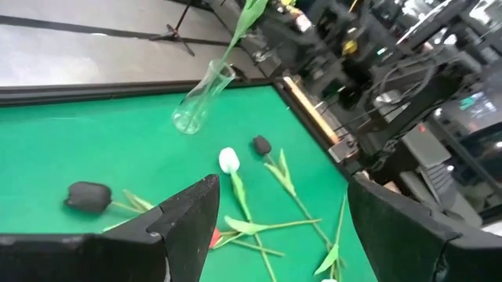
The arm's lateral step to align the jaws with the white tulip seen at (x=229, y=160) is 6cm to the left.
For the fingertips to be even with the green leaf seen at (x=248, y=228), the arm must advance 24cm.
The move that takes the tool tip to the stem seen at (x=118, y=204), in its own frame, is 19cm to the left, 14cm down and 19cm forward.
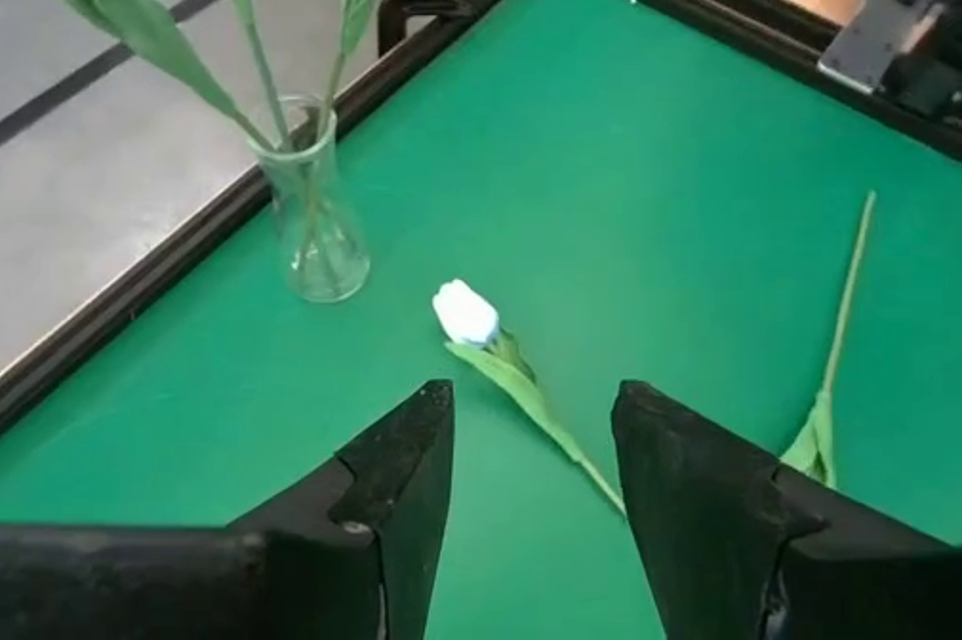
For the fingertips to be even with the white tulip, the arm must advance 28cm.
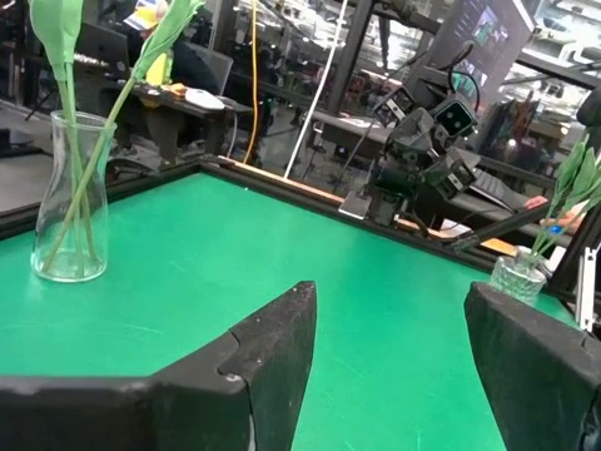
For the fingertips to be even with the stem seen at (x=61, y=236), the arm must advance 24cm.
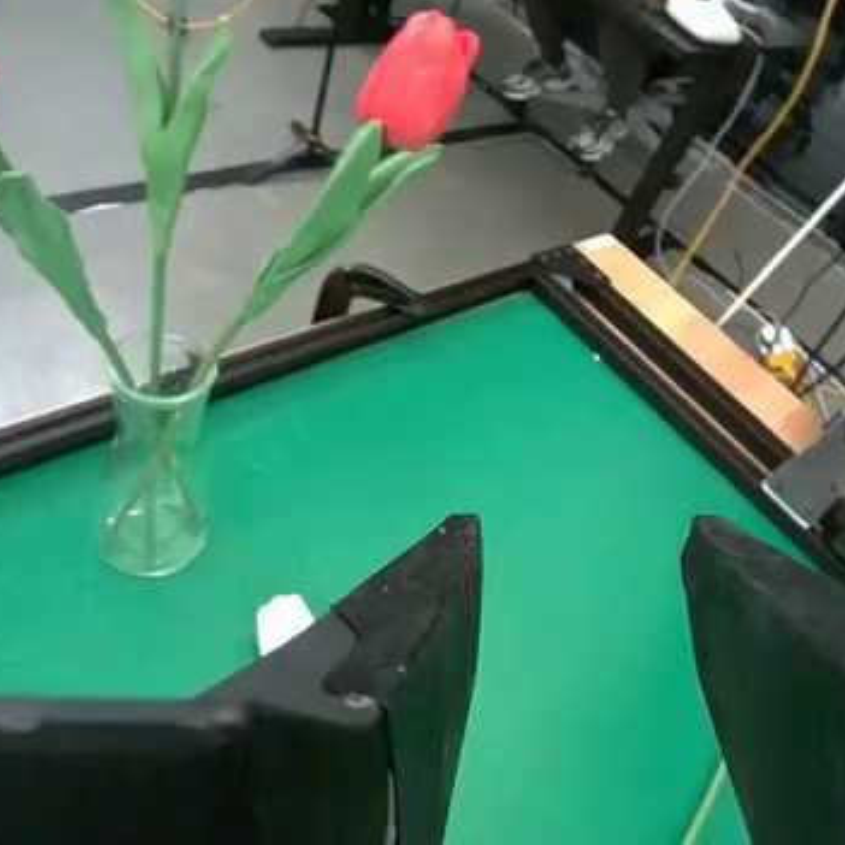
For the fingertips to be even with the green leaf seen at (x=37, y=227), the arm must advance 16cm.
